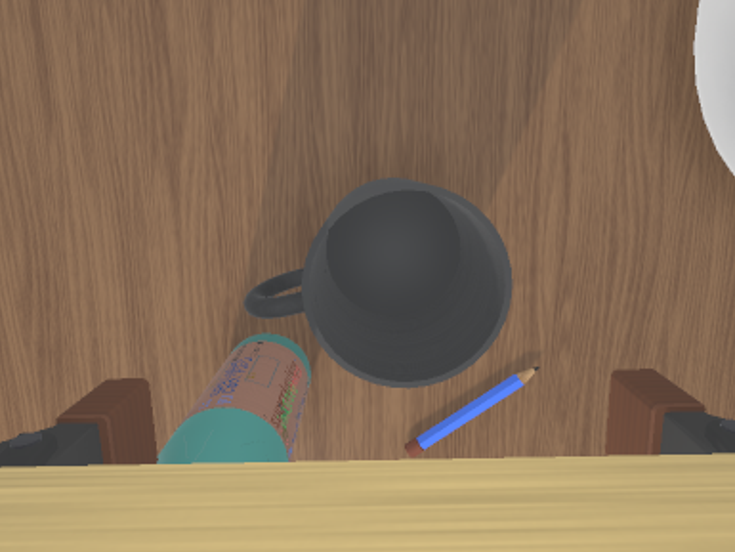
[INFO] estimated depth of the mug @ 398,285 (cm): 32
[INFO] the pencil @ 468,413 camera depth (cm): 33
[INFO] measured depth of the point at 625,163 (cm): 31
[INFO] the point at 434,104 to the pencil @ 468,413 straight line (cm): 20
[INFO] viewer distance to the point at 123,44 (cm): 29
